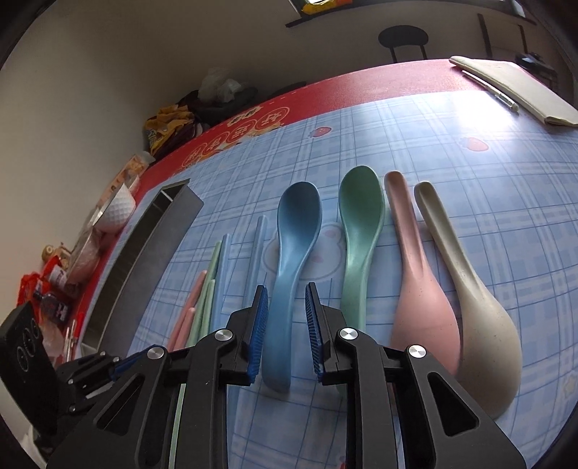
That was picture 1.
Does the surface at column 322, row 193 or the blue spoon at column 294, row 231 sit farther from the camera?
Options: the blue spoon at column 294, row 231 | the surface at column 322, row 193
the surface at column 322, row 193
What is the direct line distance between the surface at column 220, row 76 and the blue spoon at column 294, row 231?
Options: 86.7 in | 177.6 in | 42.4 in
42.4 in
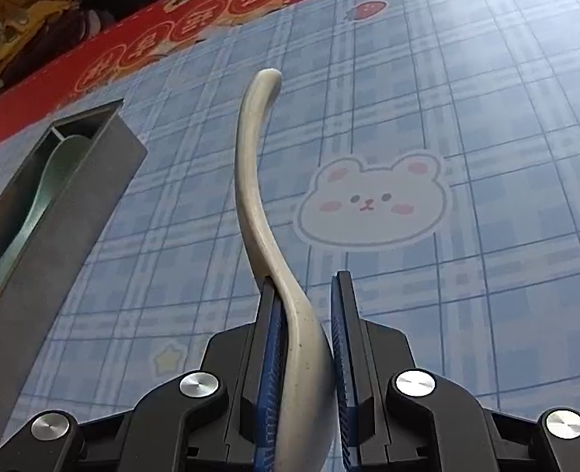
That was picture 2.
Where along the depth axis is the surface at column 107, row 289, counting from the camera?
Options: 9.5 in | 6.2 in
9.5 in
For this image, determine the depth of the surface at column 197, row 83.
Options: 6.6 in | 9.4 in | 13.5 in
13.5 in
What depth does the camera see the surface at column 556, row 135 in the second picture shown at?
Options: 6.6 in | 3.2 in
6.6 in
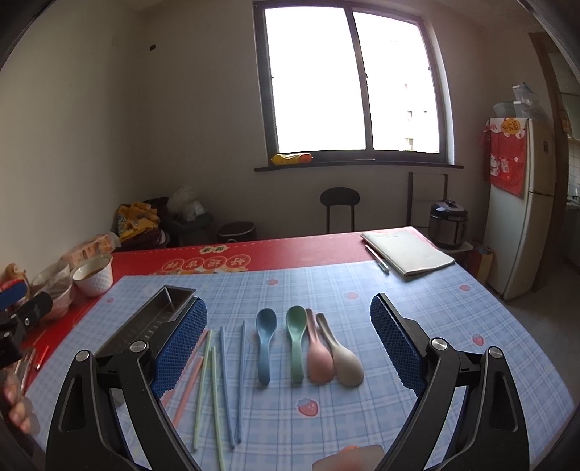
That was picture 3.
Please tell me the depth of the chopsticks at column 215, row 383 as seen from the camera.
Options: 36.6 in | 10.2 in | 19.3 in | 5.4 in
10.2 in
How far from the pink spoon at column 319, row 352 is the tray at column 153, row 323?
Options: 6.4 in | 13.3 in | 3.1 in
13.3 in
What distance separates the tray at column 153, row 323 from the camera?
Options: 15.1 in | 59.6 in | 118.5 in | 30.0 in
15.1 in
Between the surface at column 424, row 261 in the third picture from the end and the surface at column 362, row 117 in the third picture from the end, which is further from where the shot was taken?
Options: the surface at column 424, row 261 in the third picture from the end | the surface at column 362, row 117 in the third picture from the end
the surface at column 362, row 117 in the third picture from the end
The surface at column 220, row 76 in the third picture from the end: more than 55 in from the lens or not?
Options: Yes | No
No
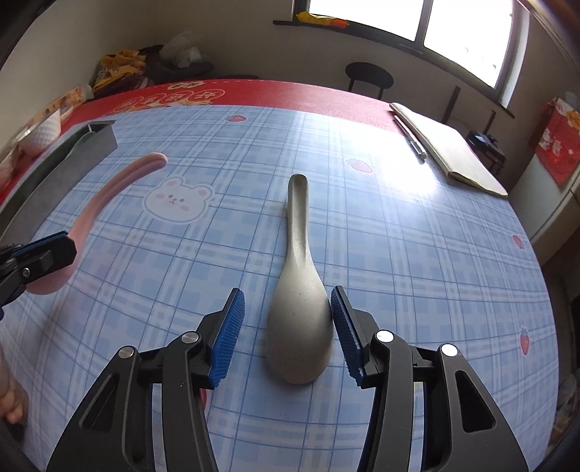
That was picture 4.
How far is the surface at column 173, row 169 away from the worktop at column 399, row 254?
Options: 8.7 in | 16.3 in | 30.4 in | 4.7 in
8.7 in
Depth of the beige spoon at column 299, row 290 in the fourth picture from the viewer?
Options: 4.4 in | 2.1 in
4.4 in
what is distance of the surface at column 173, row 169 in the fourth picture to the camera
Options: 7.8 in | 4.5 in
7.8 in
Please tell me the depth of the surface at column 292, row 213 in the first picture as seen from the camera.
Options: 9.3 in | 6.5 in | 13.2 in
6.5 in
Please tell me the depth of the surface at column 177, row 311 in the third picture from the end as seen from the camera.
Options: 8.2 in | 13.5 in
8.2 in
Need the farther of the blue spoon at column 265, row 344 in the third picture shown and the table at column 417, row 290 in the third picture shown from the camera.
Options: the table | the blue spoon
the table
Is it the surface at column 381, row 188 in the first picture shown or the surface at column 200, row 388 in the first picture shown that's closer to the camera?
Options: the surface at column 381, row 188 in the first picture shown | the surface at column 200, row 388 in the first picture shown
the surface at column 200, row 388 in the first picture shown
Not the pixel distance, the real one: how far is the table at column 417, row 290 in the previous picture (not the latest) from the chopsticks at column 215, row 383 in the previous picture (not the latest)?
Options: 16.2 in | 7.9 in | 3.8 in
16.2 in
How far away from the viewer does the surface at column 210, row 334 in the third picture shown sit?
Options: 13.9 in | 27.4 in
13.9 in
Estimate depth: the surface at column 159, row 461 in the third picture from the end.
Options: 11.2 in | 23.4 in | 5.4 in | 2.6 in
2.6 in
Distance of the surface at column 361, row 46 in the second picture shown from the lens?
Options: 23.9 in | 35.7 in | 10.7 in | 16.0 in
10.7 in
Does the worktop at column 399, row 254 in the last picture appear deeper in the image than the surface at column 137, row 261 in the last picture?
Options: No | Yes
Yes
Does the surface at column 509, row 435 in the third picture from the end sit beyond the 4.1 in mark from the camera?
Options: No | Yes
No
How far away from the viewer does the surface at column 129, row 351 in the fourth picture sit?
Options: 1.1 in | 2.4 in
2.4 in
